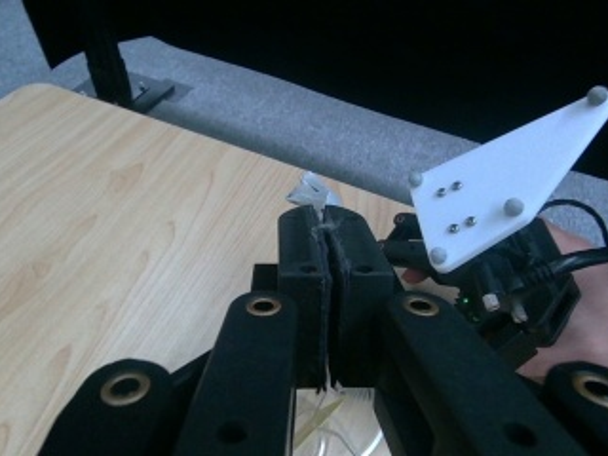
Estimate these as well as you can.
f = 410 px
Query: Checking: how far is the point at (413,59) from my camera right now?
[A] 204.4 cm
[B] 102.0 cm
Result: [B] 102.0 cm
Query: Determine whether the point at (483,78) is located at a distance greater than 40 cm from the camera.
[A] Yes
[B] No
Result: [A] Yes
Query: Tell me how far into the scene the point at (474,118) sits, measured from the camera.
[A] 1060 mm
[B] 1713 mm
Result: [A] 1060 mm
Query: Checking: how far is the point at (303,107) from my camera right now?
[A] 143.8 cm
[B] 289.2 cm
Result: [A] 143.8 cm
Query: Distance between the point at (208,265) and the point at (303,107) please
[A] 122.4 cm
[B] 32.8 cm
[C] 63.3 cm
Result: [A] 122.4 cm
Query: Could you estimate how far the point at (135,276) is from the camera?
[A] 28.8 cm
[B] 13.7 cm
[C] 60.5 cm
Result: [A] 28.8 cm
